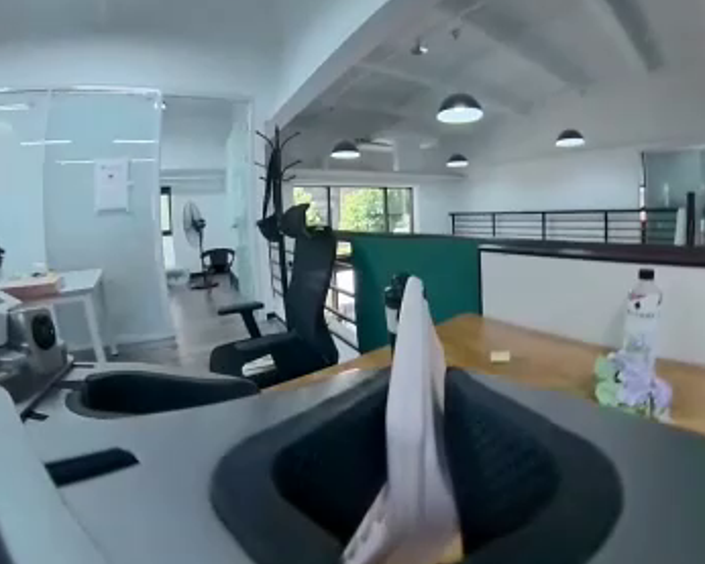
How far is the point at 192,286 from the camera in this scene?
4.832 m

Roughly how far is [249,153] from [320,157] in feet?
8.225

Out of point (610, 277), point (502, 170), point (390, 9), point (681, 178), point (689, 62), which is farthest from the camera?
point (502, 170)

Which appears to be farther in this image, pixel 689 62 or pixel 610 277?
pixel 689 62

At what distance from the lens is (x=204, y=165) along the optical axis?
423.1cm

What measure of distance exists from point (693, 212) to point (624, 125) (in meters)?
1.861

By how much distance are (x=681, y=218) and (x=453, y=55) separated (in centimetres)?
449.6

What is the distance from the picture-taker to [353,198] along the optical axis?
231.20 inches

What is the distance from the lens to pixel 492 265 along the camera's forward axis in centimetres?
84.5

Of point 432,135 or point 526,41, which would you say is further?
point 432,135

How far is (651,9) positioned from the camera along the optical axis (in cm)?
149.1

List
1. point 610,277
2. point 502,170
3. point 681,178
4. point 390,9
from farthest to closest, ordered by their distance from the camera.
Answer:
point 502,170 > point 681,178 > point 390,9 > point 610,277

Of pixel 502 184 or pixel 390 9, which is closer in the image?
pixel 390 9

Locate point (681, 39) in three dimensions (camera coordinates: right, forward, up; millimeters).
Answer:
(4135, 1684, 2992)

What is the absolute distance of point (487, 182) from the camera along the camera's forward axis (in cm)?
579.3

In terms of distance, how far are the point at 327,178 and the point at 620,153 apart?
17.334 ft

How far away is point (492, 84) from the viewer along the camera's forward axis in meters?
3.984

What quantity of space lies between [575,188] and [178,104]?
6.223 meters

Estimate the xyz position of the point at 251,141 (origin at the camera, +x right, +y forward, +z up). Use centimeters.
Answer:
(-109.2, 297.0, 139.4)

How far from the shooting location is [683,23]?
4.678ft

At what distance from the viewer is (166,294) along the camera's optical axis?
2927 millimetres

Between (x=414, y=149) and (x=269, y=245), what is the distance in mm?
3885

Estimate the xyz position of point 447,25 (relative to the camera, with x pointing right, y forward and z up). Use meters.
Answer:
(0.975, 2.653, 2.955)
